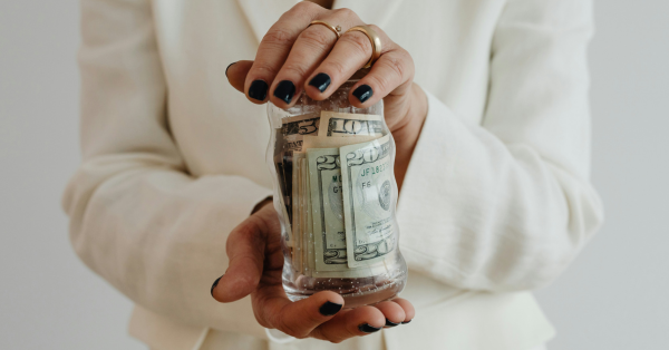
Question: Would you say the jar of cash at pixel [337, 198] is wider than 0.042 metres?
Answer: yes

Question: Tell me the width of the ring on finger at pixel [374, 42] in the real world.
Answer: It's about 0.018 metres across.

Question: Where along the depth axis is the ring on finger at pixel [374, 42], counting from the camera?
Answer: That's 0.340 metres.

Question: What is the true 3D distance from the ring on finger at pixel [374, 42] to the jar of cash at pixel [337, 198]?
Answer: Around 0.089 metres, point to point.

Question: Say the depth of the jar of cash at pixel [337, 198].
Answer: Approximately 0.375 metres.

